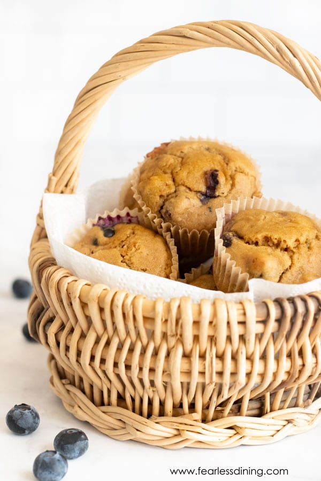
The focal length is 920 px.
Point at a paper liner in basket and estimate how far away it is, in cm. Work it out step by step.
Position in the image: (101, 271)
Edge pixels: (42, 202), (238, 300)
Size in the image = √((238 - 42)² + (300 - 202)²) = 219 px
Real size ≈ 11.0 cm
Distance = focal length · real size / size in the image = 920 · 11.0 / 219 = 46.2 cm
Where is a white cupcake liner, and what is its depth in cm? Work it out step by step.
Position in the image: (130, 219)
Edge pixels: (88, 220), (175, 247)
Size in the image = √((175 - 88)² + (247 - 220)²) = 91 px
Real size ≈ 5.1 cm
Distance = focal length · real size / size in the image = 920 · 5.1 / 91 = 51.6 cm
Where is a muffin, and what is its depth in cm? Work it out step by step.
Position in the image: (193, 181)
Edge pixels: (136, 191), (258, 172)
Size in the image = √((258 - 136)² + (191 - 172)²) = 123 px
Real size ≈ 6.8 cm
Distance = focal length · real size / size in the image = 920 · 6.8 / 123 = 50.9 cm
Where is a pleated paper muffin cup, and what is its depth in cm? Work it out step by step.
Position in the image: (182, 236)
Edge pixels: (182, 138), (186, 270)
Size in the image = √((186 - 182)² + (270 - 138)²) = 132 px
Real size ≈ 7.4 cm
Distance = focal length · real size / size in the image = 920 · 7.4 / 132 = 51.6 cm
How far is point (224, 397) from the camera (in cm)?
43.6
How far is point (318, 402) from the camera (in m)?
0.47
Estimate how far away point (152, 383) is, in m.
0.45
